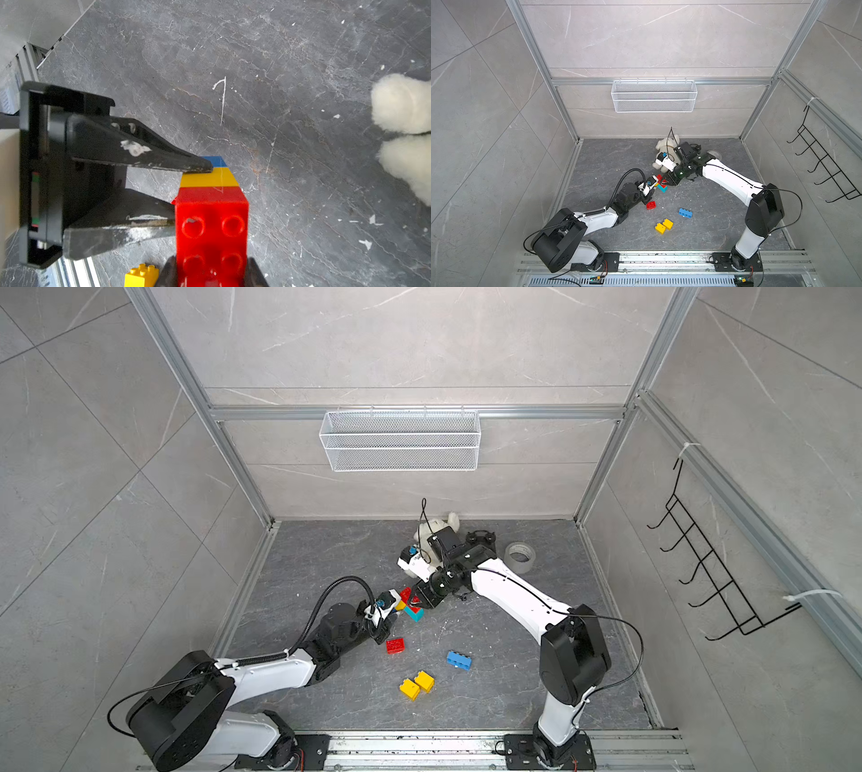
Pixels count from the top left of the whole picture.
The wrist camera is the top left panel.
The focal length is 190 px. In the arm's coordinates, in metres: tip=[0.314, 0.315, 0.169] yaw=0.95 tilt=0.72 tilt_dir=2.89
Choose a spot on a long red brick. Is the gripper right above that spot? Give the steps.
Long red brick: at (211, 231)
Where the gripper would land: (215, 266)
Gap right in the image ≈ 0.005 m, ignoring height (the point only appears left of the landing spot because of the viewpoint)
Gap up in the image ≈ 0.019 m
Image right, in the arm's axes = (cos(yaw), sin(yaw)) = (cos(0.95), sin(0.95)) = (0.582, 0.813)
Image up, in the arm's axes = (-sin(yaw), cos(yaw)) = (-0.813, 0.582)
Move = gap right × image right + gap up × image up = 0.005 × (0.582, 0.813) + 0.019 × (-0.813, 0.582) = (-0.013, 0.015) m
New position = tip + move = (0.314, 0.315) + (-0.013, 0.015) = (0.301, 0.330) m
Length of the move = √((-0.013)² + 0.015²) = 0.01985 m
Lined up (within 0.02 m)? 0.01985 < 0.02, so yes
